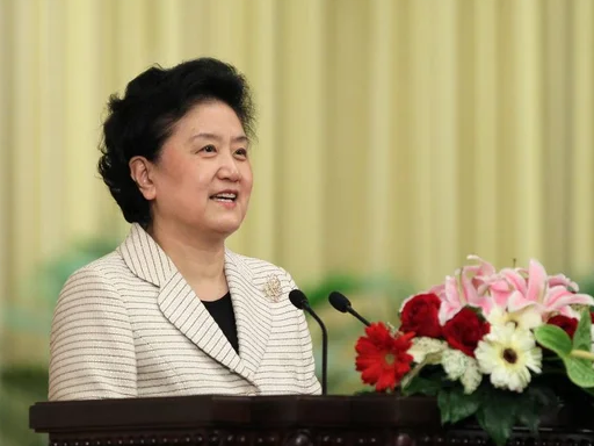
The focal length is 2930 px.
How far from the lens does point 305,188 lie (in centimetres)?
1097

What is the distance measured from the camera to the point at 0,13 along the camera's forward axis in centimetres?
998

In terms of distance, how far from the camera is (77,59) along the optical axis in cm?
1023

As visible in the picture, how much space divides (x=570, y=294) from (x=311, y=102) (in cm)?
605

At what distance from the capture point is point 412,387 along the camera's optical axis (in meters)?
4.71

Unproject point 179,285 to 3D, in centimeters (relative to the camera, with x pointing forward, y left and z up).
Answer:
(616, 25, -13)

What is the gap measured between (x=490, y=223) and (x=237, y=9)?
4.64 feet

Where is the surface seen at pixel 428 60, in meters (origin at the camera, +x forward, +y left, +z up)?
(11.37, -0.51, 0.63)

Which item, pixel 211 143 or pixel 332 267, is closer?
pixel 211 143

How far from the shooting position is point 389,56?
11.3 metres

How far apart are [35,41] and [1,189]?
57cm

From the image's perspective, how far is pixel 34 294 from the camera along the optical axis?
32.0 feet

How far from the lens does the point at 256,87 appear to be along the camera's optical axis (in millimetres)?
10851

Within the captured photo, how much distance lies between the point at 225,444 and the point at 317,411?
151 millimetres

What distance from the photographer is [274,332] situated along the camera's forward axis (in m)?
6.46

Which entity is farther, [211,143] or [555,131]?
[555,131]

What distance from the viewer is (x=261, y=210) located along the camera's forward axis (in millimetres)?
10812

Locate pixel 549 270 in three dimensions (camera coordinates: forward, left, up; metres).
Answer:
(11.65, -1.00, -0.19)

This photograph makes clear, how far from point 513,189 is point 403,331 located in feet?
21.7

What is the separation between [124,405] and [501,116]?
7.03m

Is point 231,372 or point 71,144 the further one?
point 71,144
